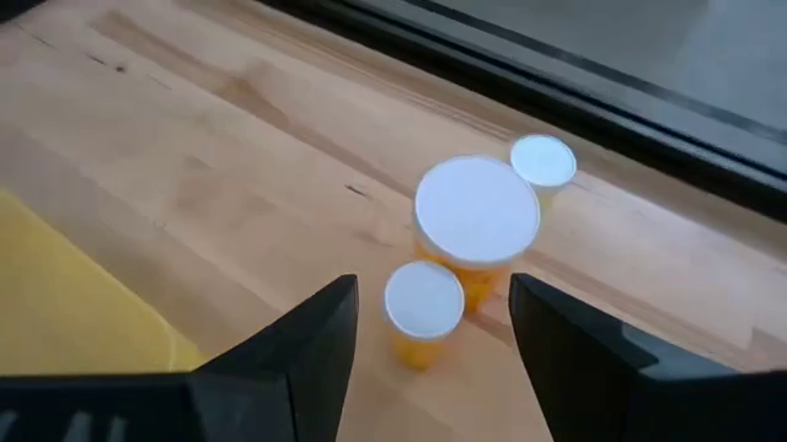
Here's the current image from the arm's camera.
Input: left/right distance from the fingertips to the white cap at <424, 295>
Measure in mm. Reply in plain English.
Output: From here, 3 mm left.
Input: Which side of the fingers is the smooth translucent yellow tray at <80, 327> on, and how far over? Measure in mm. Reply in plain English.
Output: Best guess: 161 mm left.
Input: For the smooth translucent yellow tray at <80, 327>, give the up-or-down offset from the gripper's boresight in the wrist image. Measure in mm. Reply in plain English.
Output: Looks like 55 mm down.
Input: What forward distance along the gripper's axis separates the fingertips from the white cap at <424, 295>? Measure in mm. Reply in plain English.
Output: Looks like 19 mm.
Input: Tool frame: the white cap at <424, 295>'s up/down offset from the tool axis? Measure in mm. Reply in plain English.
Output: 13 mm down relative to the gripper axis.
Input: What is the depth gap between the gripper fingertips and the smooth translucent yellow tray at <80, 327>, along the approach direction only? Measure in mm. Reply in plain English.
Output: 60 mm ahead.
